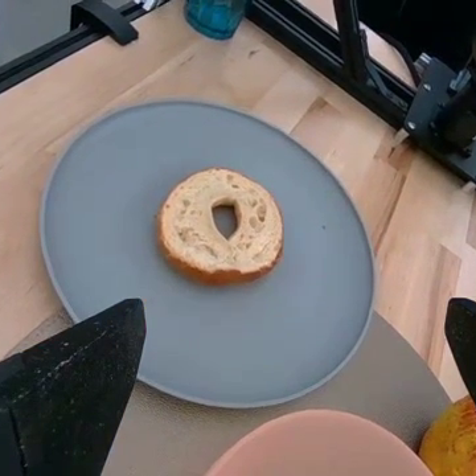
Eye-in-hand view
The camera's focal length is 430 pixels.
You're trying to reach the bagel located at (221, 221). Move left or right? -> The answer is left.
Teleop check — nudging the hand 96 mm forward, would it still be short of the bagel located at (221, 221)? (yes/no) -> yes
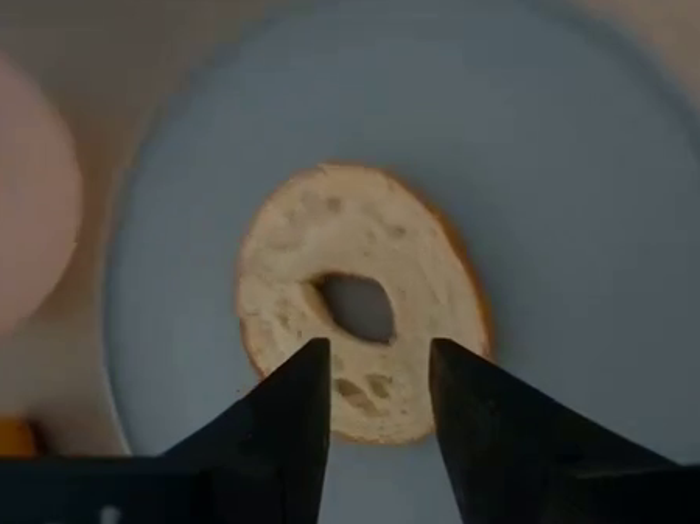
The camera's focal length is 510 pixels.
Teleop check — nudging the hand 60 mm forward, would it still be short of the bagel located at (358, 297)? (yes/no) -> yes
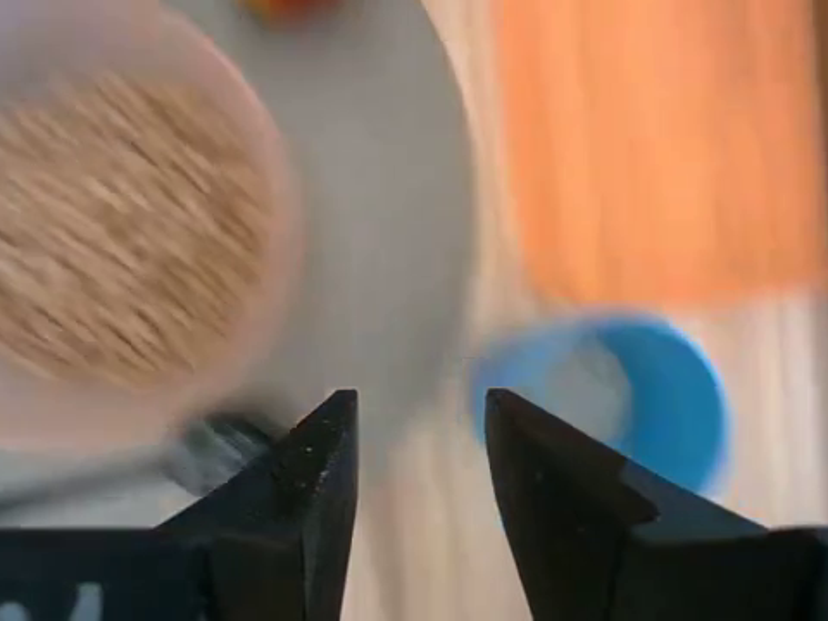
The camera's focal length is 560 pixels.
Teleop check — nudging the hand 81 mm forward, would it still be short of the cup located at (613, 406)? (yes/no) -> yes
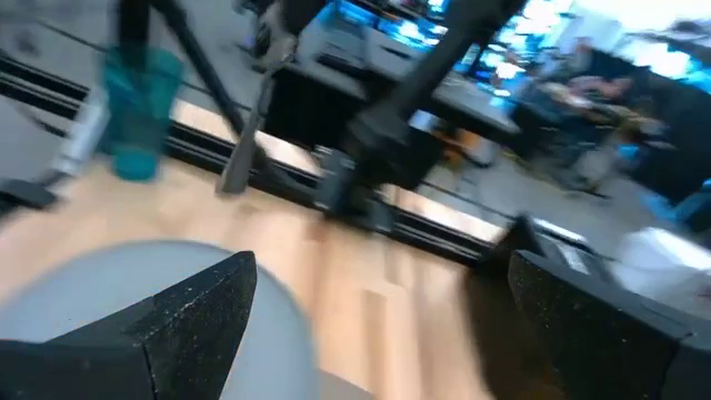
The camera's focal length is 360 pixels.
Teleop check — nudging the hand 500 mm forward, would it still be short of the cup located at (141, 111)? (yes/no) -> no
